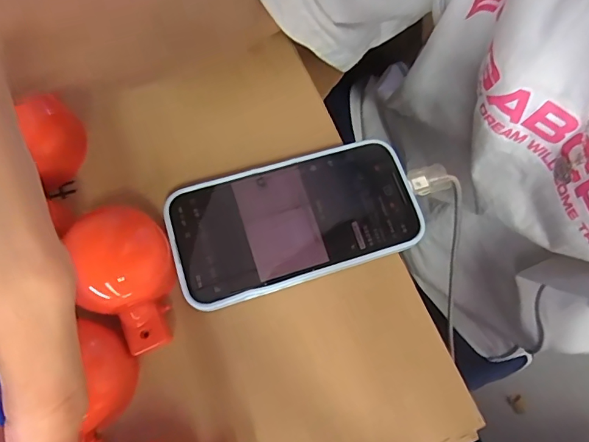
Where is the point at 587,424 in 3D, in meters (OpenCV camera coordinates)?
(0.640, 0.443, 0.976)

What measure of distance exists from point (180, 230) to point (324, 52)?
158 millimetres

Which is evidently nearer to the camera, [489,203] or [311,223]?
[311,223]

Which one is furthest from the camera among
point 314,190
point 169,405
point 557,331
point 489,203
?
point 557,331

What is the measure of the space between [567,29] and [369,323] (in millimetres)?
190

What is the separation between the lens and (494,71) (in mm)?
264

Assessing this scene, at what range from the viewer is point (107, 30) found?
16.1cm

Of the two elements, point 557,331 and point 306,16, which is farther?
point 557,331

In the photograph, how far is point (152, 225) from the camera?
0.860ft

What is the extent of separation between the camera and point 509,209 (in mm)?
335

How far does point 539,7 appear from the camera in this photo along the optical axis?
0.225 m

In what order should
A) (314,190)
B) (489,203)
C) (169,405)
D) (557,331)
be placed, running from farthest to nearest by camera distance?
(557,331), (489,203), (314,190), (169,405)

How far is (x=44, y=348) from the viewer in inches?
4.00

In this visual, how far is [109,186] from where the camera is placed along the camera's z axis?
27.9cm

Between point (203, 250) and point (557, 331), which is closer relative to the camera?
point (203, 250)

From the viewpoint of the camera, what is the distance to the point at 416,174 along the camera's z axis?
288 mm

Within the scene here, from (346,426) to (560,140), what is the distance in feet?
0.711

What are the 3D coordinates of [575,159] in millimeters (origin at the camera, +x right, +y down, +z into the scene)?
(170, -37, 270)

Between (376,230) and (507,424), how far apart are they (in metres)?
1.005

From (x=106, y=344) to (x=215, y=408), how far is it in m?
0.070

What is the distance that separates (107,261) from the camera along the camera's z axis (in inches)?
9.75

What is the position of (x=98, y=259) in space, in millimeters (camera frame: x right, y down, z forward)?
(-109, 21, 248)
